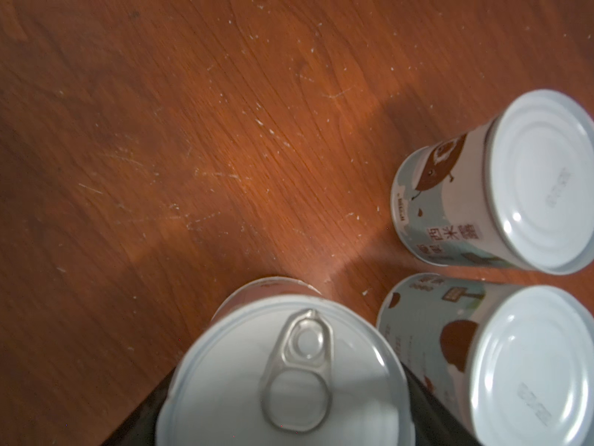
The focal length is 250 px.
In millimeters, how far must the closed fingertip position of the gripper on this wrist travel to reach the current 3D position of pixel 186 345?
61

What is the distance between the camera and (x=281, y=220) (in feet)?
0.465

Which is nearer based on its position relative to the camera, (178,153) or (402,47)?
(178,153)

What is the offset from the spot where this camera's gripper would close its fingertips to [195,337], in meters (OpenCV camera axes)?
(-0.048, 0.000, 0.032)

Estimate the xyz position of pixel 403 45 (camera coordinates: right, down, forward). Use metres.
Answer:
(0.072, -0.111, 0.175)

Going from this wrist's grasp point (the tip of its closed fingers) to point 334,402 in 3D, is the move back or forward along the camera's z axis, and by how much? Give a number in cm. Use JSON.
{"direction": "back", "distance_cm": 1.8}

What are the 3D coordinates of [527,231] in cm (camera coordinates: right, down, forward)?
(9.5, 0.4, 10.7)

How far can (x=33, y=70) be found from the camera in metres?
0.116

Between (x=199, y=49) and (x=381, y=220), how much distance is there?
0.139 metres

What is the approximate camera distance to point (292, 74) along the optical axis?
0.497 feet

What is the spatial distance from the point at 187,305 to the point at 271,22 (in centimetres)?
15.7

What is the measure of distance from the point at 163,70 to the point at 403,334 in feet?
0.587

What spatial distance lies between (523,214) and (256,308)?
11.4 cm

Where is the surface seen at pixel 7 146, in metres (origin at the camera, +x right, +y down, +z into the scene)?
(-0.131, -0.033, 0.111)

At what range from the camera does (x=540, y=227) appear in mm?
109

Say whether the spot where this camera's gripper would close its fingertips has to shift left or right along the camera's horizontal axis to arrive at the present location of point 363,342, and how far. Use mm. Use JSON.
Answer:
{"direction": "right", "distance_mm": 24}

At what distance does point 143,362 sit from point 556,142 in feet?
0.696

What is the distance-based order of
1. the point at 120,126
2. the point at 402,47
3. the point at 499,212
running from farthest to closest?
the point at 402,47 > the point at 120,126 > the point at 499,212

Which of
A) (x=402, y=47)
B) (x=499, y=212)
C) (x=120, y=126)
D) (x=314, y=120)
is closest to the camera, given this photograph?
(x=499, y=212)

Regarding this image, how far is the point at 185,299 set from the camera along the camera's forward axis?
12.5cm

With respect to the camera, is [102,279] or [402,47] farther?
[402,47]

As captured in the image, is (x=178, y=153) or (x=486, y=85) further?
(x=486, y=85)

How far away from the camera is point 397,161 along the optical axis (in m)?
0.166

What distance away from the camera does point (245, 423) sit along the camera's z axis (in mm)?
68

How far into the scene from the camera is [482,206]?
106mm

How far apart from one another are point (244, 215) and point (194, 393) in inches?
3.33

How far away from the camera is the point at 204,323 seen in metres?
0.126
